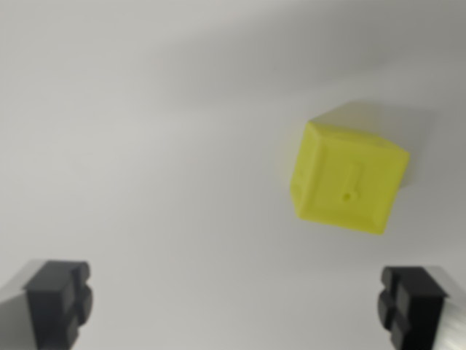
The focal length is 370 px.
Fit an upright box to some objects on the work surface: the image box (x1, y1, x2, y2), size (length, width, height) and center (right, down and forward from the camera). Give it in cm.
yellow cube: [291, 122, 409, 234]; [5.4, 5.4, 5.5]; [6.9, -0.2, 23.9] cm

